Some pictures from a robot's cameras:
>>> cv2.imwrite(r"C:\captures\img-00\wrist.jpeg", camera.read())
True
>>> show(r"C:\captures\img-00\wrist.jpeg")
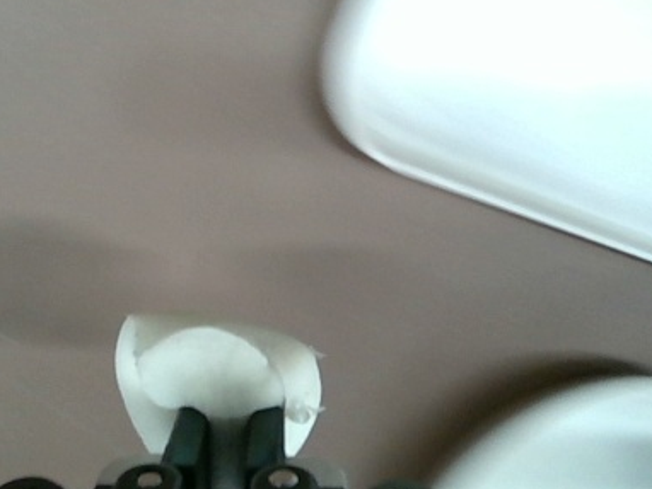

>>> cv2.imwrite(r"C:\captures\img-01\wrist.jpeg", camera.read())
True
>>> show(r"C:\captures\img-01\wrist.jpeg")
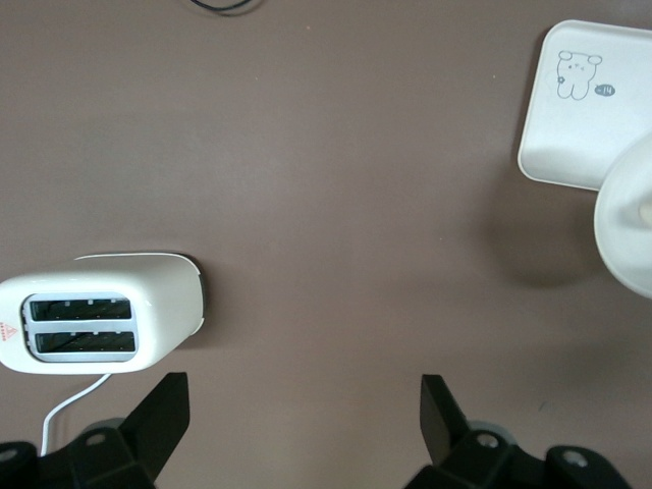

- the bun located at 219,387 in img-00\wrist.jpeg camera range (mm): 144
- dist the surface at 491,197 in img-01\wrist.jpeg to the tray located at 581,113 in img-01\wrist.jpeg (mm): 170
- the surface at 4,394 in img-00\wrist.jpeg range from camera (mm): 237
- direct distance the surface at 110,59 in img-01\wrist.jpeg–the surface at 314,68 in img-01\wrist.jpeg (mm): 305
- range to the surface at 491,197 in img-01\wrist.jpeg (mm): 582
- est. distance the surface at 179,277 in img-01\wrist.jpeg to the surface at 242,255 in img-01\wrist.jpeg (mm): 101
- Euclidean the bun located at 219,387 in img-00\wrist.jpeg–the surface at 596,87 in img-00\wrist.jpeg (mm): 192
